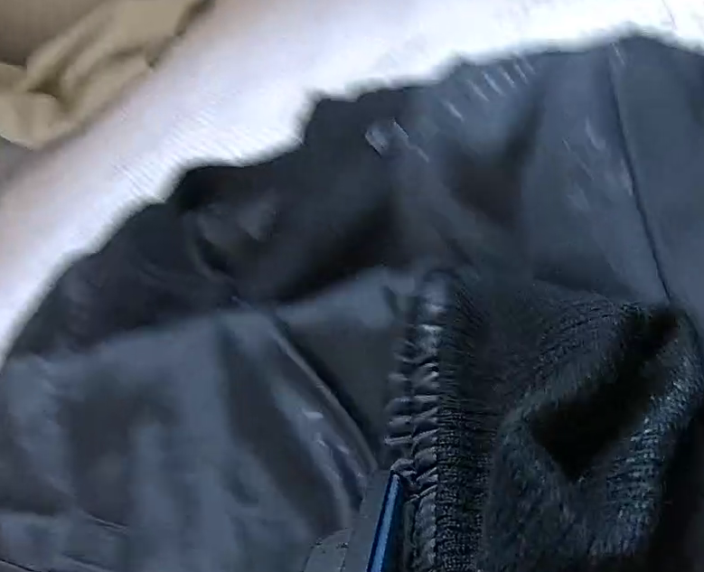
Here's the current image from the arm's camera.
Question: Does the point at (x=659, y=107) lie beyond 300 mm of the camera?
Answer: No

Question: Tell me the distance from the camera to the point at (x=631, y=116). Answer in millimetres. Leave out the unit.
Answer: 133

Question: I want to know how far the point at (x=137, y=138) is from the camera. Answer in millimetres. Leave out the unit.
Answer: 488

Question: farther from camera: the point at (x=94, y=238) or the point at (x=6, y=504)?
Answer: point at (x=94, y=238)

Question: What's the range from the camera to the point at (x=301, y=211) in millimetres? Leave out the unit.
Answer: 226

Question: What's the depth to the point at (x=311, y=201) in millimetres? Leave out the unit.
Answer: 223

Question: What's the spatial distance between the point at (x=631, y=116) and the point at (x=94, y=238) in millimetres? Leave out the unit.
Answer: 405

